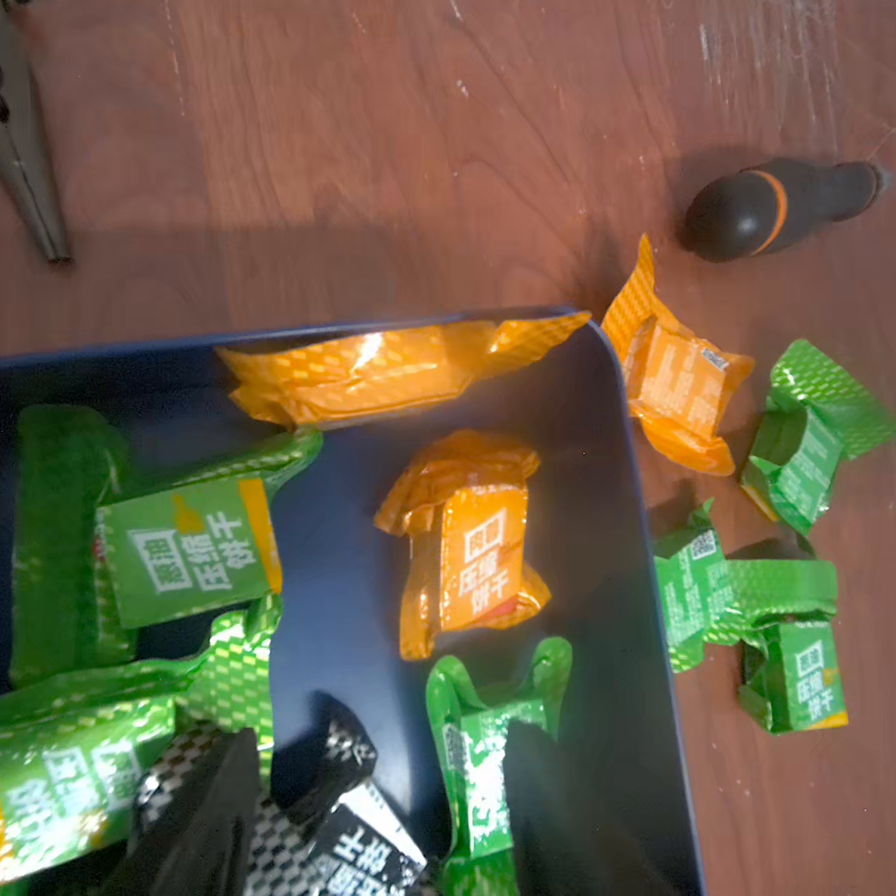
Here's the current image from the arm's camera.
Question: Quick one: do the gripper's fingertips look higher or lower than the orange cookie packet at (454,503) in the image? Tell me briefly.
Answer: The gripper's fingertips are lower in the image.

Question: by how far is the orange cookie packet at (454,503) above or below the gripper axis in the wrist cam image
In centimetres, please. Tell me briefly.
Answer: Roughly 0.7 cm up.

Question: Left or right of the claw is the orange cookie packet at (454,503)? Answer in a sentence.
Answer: I'd say right.

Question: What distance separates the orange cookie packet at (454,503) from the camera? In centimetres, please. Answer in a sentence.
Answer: It's 15.1 cm away.

